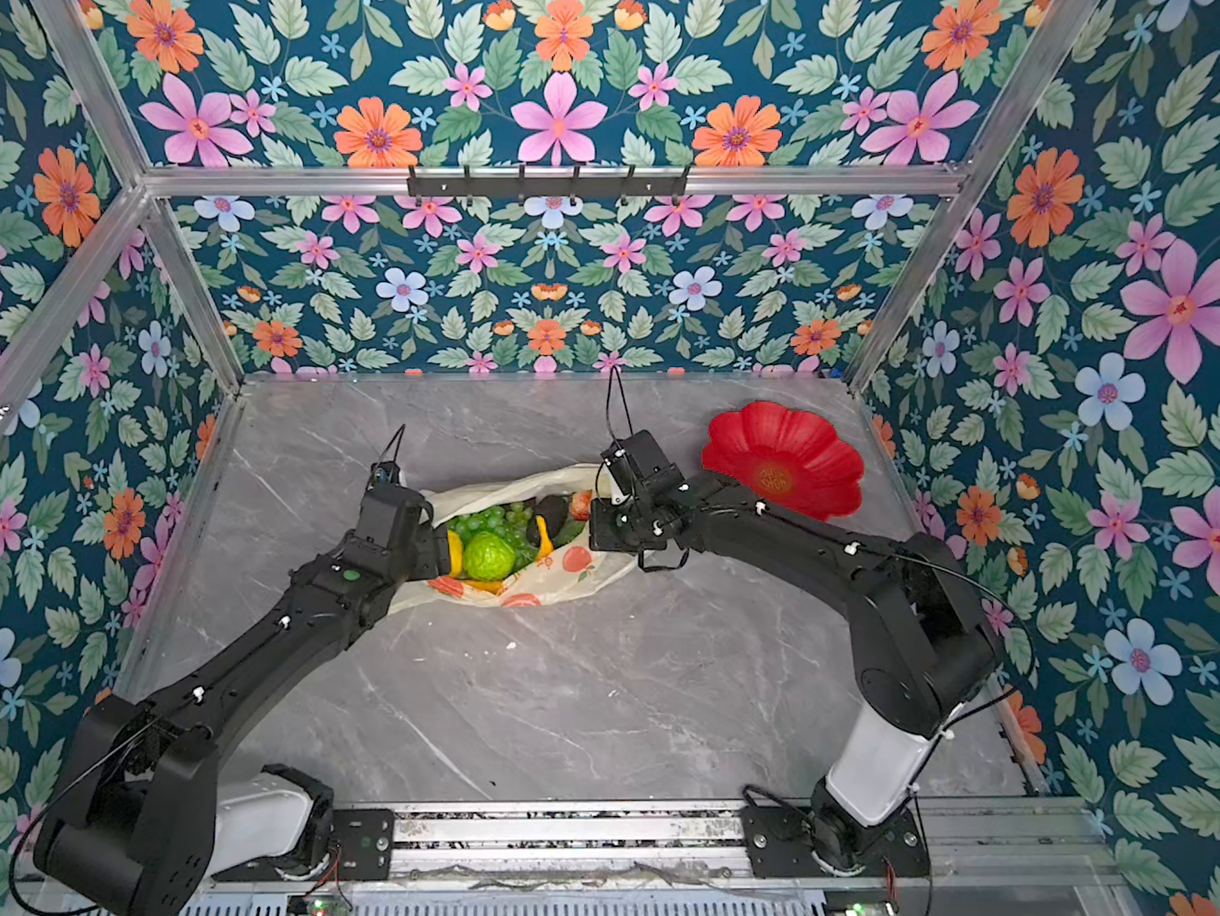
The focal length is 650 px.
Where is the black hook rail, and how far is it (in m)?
(522, 186), 0.944 m
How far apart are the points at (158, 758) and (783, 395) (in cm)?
111.5
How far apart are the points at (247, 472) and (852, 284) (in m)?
1.076
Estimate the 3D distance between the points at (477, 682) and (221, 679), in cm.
45.6
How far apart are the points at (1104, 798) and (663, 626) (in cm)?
52.6
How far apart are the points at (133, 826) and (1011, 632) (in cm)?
104.6
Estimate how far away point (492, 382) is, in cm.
123.5
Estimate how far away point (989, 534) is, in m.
0.945
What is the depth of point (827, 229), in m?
1.034
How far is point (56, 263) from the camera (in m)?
0.808
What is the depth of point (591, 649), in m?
0.909
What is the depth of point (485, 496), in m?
0.850
